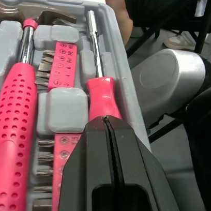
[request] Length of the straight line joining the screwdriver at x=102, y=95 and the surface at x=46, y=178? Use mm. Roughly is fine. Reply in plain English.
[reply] The real-world distance between the screwdriver at x=102, y=95 and the surface at x=46, y=178 is approximately 54 mm.
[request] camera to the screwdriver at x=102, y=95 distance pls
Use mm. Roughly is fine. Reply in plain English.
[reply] The picture puts the screwdriver at x=102, y=95 at a depth of 118 mm.
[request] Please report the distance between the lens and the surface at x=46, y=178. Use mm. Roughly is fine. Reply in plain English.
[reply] The depth of the surface at x=46, y=178 is 95 mm.
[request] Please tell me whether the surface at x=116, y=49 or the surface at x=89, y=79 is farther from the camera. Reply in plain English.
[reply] Ranking the surface at x=116, y=49 and the surface at x=89, y=79 by depth, the farther comes out as the surface at x=116, y=49.
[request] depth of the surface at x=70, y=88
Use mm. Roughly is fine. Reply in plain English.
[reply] The picture puts the surface at x=70, y=88 at a depth of 117 mm.
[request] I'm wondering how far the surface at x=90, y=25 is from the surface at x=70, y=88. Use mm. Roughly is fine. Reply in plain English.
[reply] The direct distance between the surface at x=70, y=88 and the surface at x=90, y=25 works out to 78 mm.
